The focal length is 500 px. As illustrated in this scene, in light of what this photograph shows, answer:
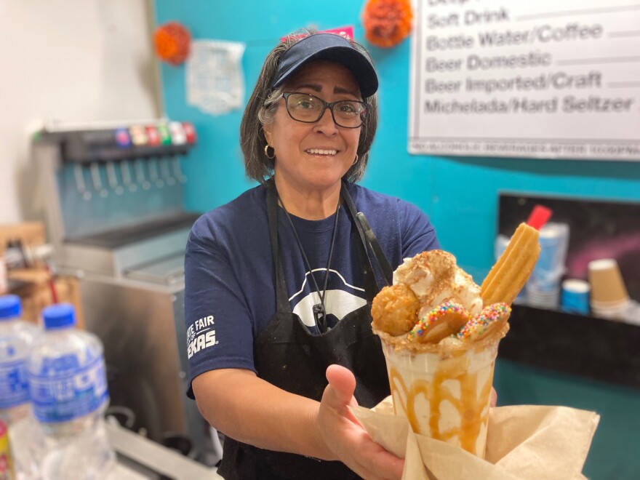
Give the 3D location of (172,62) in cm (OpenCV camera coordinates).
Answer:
(-58, -69, 195)

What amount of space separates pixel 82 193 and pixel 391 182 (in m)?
1.75

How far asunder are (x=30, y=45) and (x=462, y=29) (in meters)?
1.74

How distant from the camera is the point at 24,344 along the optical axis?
128 centimetres

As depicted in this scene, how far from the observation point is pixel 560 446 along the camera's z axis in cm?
64

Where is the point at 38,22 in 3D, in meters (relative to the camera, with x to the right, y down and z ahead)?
(-1.18, -0.91, 2.10)

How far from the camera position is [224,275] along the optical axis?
745mm

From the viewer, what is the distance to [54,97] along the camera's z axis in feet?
7.22

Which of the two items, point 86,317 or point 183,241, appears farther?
point 86,317

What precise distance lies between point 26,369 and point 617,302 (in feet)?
5.95

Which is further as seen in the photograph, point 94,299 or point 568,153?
point 94,299

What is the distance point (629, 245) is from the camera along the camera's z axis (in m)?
1.73

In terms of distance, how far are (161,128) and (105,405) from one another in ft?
3.80

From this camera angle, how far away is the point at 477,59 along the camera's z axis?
5.67ft

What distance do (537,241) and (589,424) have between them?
0.26m

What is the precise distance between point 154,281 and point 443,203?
89 cm

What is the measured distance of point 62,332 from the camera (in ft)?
3.51

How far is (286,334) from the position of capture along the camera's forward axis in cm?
76

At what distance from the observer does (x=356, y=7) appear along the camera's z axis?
1584 mm

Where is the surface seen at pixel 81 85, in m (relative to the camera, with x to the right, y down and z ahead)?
(-1.09, -0.71, 2.29)

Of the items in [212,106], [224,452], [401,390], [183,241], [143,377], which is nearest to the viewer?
[401,390]

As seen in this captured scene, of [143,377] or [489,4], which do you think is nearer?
[489,4]

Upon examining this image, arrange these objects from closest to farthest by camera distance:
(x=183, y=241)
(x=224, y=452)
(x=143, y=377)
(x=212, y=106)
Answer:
(x=224, y=452) < (x=183, y=241) < (x=212, y=106) < (x=143, y=377)
